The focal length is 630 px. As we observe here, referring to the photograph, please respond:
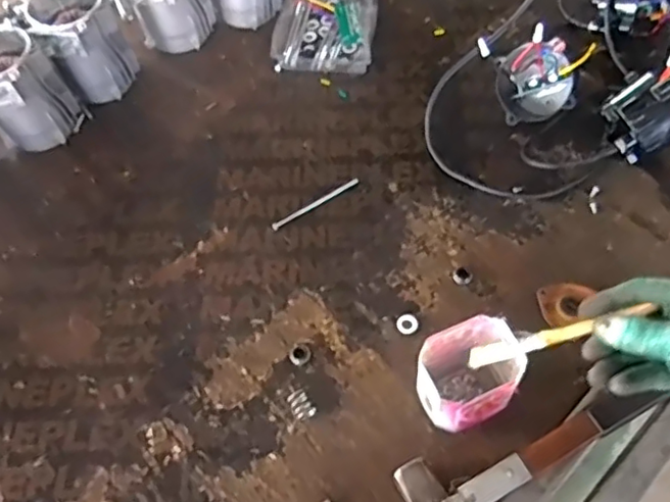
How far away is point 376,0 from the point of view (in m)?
0.96

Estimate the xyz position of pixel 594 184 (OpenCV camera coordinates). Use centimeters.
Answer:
(32.6, -8.4, 77.4)

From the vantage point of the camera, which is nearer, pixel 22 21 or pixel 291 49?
pixel 22 21

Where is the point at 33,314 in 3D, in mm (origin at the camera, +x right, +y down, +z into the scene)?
(-352, 75, 746)

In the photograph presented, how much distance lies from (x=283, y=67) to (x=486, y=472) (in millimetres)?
613

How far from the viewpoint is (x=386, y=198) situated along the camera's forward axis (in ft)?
2.59

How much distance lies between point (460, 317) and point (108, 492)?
40.9 cm

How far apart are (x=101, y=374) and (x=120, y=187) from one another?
25.7 centimetres

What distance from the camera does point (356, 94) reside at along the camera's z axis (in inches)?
35.10

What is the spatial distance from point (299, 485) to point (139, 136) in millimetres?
517

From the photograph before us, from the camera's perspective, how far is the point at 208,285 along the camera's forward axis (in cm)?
74.9

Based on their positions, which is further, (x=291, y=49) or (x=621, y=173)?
(x=291, y=49)

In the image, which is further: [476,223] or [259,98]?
[259,98]

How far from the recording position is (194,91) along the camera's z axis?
90.7cm

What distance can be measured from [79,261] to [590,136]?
688mm

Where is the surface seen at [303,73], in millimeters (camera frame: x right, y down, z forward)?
(-45, -256, 906)

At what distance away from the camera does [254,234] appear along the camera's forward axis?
0.78 meters

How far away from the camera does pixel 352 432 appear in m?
0.65

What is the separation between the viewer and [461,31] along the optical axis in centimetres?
94.3

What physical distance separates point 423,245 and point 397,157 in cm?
13.5

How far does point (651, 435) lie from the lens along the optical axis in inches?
24.37

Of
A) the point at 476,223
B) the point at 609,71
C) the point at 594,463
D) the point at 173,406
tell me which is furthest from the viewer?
the point at 594,463

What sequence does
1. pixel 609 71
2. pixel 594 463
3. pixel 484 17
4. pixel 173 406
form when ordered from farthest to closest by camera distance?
pixel 594 463
pixel 484 17
pixel 609 71
pixel 173 406
